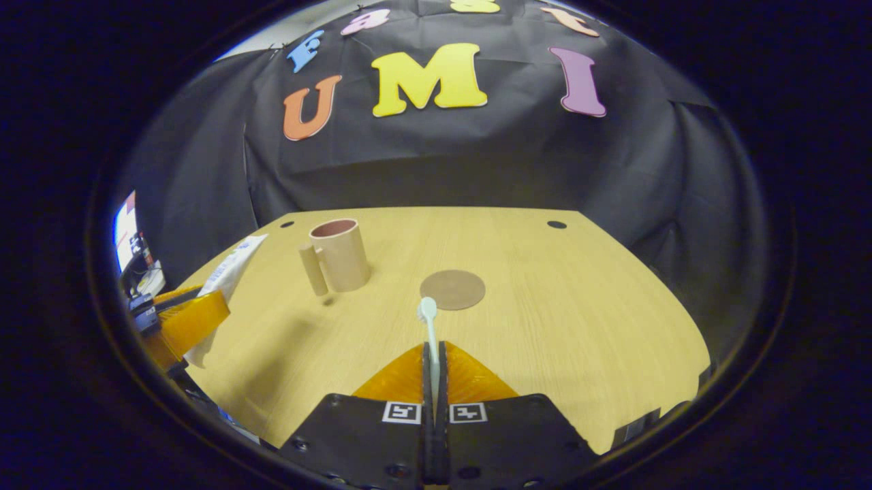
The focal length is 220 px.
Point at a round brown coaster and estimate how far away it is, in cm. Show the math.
Position in the image: (452, 286)
Edge pixels: (419, 290), (484, 290)
Size in the image = 484 − 419 = 65 px
True size ≈ 9.1 cm
Depth = focal length × true size / size in the image = 220 × 9.1 / 65 = 30.8 cm
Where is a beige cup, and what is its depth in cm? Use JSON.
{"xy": [331, 254], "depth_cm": 26.7}
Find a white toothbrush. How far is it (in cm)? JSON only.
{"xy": [428, 303], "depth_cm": 16.8}
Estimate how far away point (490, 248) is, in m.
0.409
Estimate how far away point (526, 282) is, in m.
0.301
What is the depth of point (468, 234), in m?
0.474
